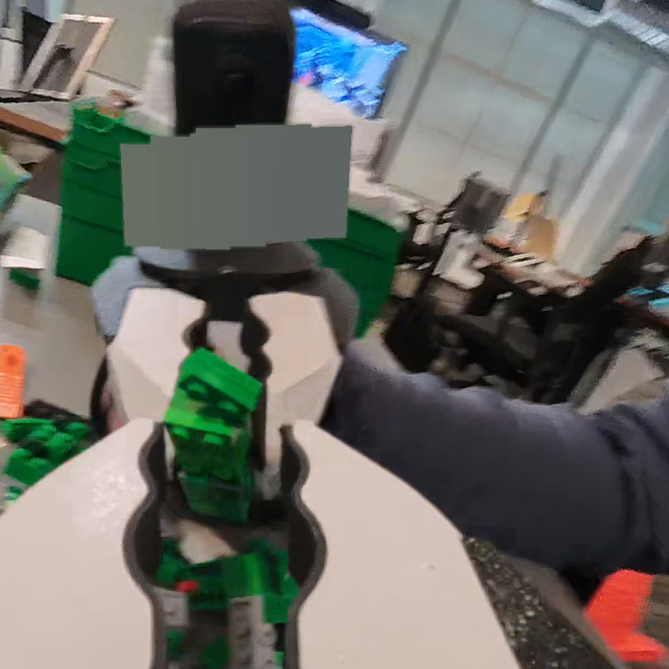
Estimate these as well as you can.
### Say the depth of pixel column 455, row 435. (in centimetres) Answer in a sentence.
Pixel column 455, row 435 sits 36.2 cm from the camera.

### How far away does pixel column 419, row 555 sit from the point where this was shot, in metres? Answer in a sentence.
Pixel column 419, row 555 is at a depth of 0.089 m.

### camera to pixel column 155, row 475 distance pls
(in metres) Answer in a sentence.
From the viewpoint of this photo, pixel column 155, row 475 is 0.114 m away.

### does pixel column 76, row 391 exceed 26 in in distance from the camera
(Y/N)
N

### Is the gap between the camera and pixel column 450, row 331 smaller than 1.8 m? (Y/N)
N

